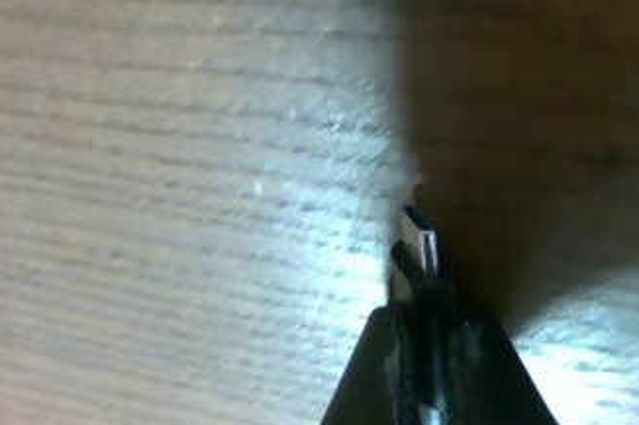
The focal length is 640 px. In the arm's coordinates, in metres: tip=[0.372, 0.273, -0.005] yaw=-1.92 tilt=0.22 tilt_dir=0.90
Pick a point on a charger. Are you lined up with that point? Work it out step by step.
Charger: pixel (422, 241)
Going straight down, the gripper lands at: (421, 337)
Offset right in the image ~ 0.002 m
Offset up in the image ~ 0.019 m
Image right, in the arm's axes = (cos(yaw), sin(yaw)) = (cos(-1.92), sin(-1.92)) = (-0.342, -0.940)
Image up, in the arm's axes = (-sin(yaw), cos(yaw)) = (0.940, -0.342)
Move = offset right * image right + offset up * image up = 0.002 * (-0.342, -0.940) + 0.019 * (0.940, -0.342) = (0.017, -0.008) m
Target = tip + move = (0.372, 0.273) + (0.017, -0.008) = (0.389, 0.265) m
Distance to move = sqrt(0.017**2 + (-0.008)**2) = 0.019 m
Lined up (within 0.02 m)? 0.019 < 0.02, so yes
